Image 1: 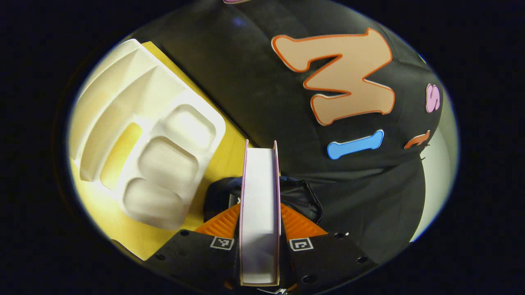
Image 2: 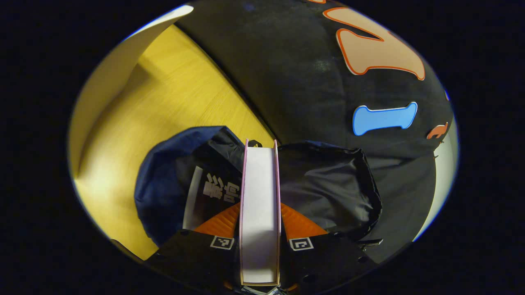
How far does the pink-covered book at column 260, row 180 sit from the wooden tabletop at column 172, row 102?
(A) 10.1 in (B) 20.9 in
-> (A) 10.1 in
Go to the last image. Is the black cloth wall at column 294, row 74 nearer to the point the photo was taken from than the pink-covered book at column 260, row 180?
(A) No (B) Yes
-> (A) No
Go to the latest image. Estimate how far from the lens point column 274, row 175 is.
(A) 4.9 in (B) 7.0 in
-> (A) 4.9 in
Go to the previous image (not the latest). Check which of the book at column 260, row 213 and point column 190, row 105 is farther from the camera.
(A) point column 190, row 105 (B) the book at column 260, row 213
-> (A) point column 190, row 105
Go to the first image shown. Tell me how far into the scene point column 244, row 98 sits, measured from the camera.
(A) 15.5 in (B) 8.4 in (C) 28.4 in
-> (A) 15.5 in
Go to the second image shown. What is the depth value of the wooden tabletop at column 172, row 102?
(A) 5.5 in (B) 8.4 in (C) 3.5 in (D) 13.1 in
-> (B) 8.4 in
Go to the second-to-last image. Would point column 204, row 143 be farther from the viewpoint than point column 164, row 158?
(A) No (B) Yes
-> (B) Yes
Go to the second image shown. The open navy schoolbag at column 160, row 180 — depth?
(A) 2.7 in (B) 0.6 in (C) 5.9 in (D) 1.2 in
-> (C) 5.9 in
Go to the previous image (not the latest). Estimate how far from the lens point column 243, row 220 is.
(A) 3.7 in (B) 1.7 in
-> (A) 3.7 in
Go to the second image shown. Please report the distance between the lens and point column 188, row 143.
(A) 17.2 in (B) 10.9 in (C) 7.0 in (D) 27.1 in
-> (C) 7.0 in
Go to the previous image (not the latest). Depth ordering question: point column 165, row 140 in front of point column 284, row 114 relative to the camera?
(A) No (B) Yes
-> (B) Yes
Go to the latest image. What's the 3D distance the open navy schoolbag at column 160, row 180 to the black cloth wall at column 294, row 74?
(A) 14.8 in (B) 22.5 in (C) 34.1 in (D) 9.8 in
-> (A) 14.8 in
